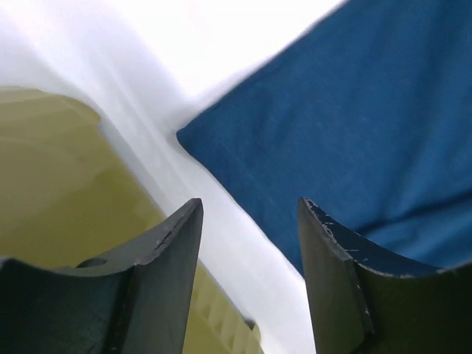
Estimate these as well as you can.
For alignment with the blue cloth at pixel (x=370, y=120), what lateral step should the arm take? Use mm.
Right: 94 mm
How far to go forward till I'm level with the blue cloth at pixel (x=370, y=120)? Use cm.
9.1 cm
